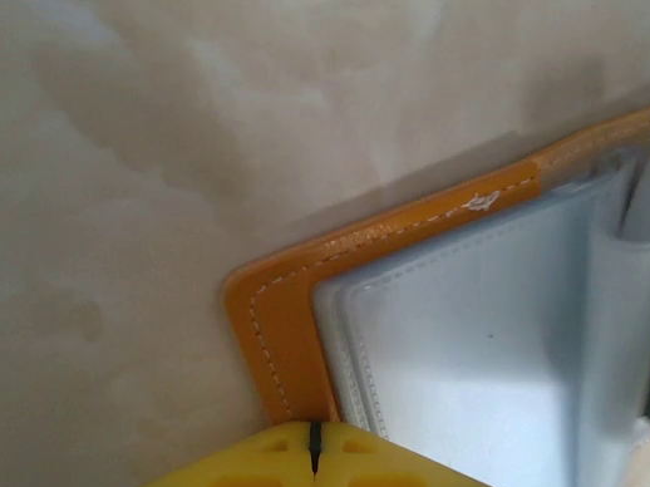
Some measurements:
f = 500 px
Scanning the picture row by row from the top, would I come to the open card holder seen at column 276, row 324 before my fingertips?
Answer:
yes
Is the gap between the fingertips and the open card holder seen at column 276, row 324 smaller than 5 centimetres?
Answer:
yes
